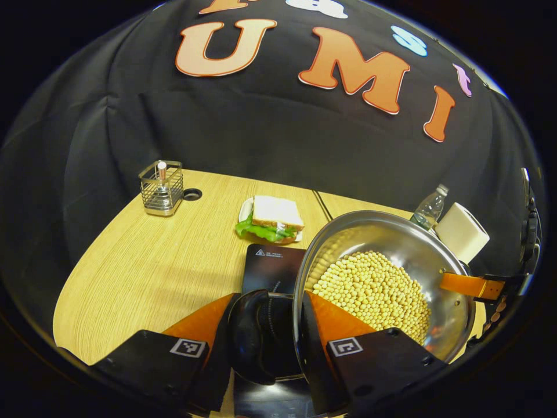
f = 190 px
Locate the steel pot with one point.
(404, 244)
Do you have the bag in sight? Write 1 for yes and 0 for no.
0
